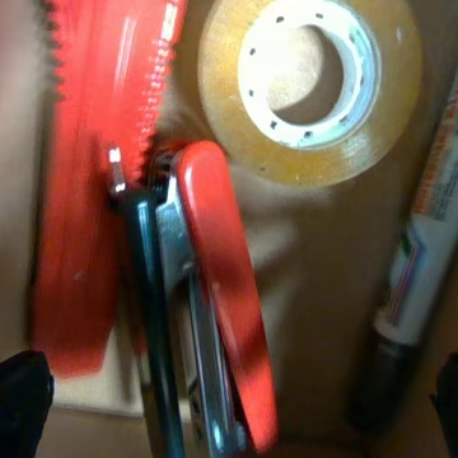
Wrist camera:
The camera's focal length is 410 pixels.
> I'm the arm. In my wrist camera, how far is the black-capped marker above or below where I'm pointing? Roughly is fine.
Up by 27 mm.
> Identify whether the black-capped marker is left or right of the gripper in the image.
Right.
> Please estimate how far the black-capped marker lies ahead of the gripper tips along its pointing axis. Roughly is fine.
37 mm.
